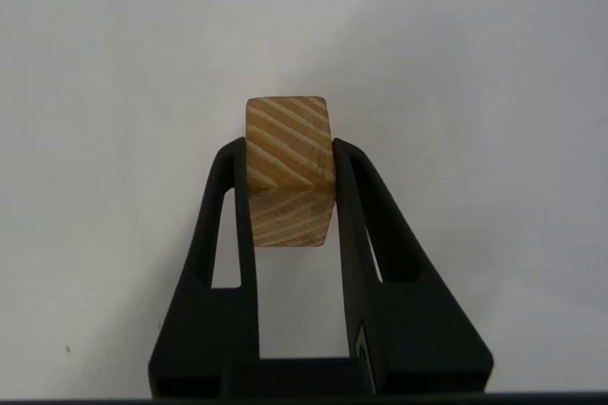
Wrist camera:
the wedge @ (x=288, y=170) end-to-end length: 48 millimeters
the wedge @ (x=288, y=170) breadth: 24 millimeters
the wedge @ (x=288, y=170) camera depth: 119 millimeters
